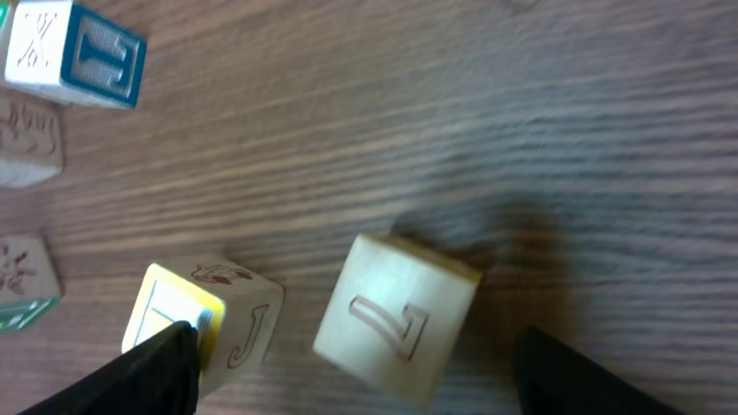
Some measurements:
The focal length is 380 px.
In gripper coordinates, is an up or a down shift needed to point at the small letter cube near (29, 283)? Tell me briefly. Go down.
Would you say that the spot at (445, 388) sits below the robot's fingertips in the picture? Yes.
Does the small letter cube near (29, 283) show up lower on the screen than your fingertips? No.
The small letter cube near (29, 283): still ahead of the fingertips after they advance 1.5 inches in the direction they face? Yes
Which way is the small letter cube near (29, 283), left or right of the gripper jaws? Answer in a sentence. The lateral correction needed for the small letter cube near (29, 283) is to the left.
